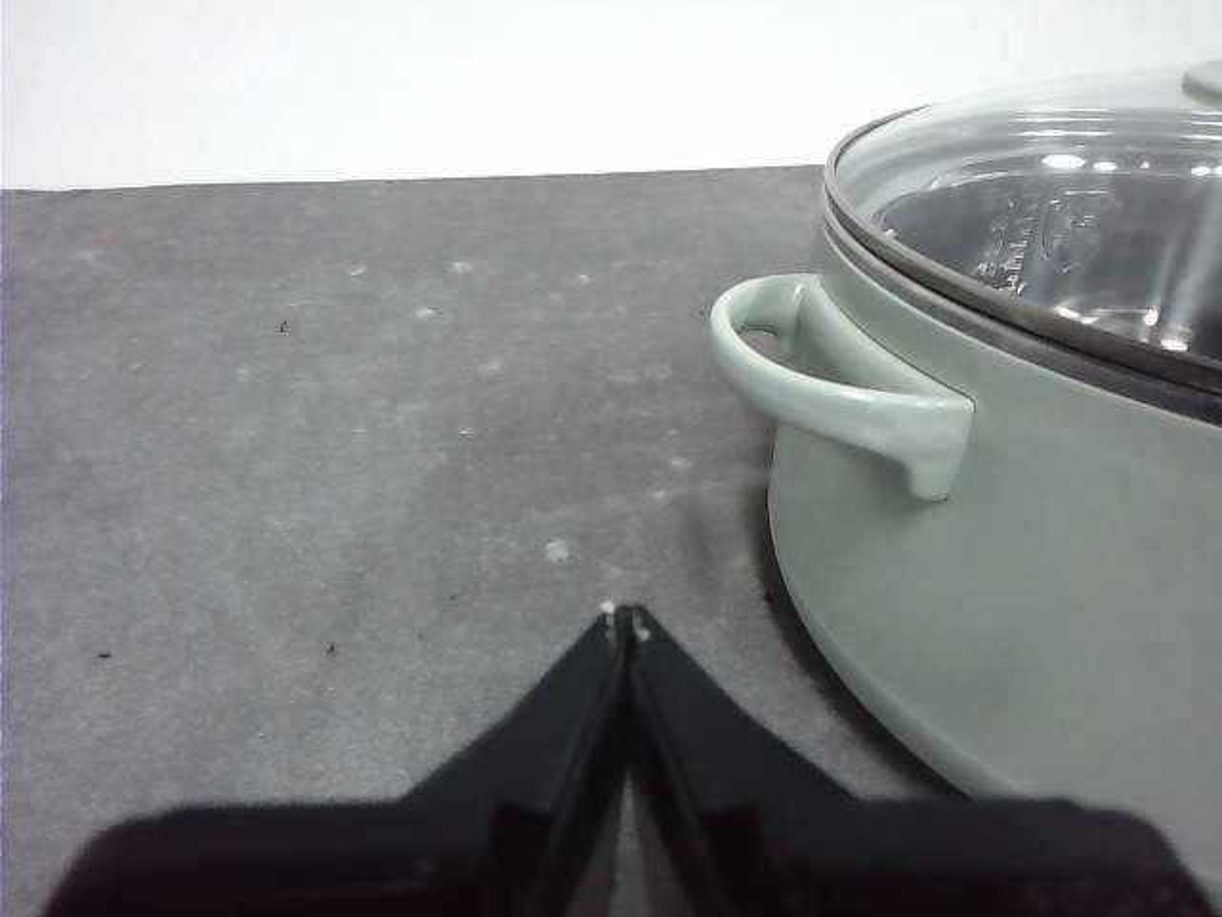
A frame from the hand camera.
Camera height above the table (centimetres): 21
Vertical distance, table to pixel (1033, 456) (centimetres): 12
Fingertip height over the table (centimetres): 12
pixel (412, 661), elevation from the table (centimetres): 0
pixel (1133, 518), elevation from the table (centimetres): 11
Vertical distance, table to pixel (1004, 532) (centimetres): 10
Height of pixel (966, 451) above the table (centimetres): 11
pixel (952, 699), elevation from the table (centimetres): 5
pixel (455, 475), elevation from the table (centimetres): 0
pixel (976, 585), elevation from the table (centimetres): 8
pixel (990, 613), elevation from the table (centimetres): 8
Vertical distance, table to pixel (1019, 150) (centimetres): 13
